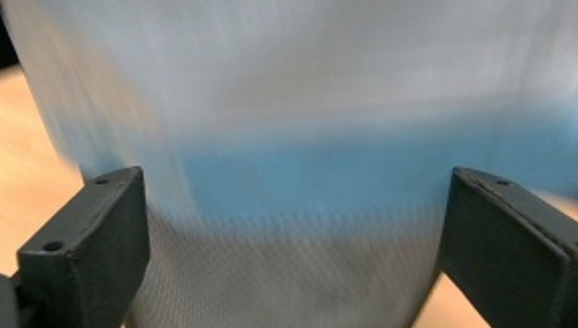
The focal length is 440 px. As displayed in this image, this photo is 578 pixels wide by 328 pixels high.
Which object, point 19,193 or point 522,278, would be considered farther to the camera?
point 19,193

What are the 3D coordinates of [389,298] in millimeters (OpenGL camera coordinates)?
(45, -61, -201)

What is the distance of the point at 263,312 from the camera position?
191mm

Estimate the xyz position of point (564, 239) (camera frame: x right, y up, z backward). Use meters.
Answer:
(0.044, -0.012, -0.073)

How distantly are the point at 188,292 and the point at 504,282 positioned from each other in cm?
14.0

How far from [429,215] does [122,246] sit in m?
0.091

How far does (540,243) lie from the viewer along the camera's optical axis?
0.247 ft

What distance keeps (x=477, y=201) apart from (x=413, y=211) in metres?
0.042

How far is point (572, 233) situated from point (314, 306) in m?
0.131

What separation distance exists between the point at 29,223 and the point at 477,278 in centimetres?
37.4

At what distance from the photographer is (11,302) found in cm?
5.8

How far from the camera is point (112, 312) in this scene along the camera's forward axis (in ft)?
0.255

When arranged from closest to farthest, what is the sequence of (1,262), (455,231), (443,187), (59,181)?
(455,231), (443,187), (1,262), (59,181)

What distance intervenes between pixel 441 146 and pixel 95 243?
0.089m

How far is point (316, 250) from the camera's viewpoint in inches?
6.71

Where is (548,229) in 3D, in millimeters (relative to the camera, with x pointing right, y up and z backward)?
(43, -11, -76)

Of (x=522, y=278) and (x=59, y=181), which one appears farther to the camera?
(x=59, y=181)

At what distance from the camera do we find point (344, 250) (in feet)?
0.568

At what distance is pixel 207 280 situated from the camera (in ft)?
0.598

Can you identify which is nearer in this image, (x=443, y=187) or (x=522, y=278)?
(x=522, y=278)

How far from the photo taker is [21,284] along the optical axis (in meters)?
0.065

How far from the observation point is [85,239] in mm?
68

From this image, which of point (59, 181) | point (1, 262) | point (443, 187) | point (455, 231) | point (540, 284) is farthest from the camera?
point (59, 181)
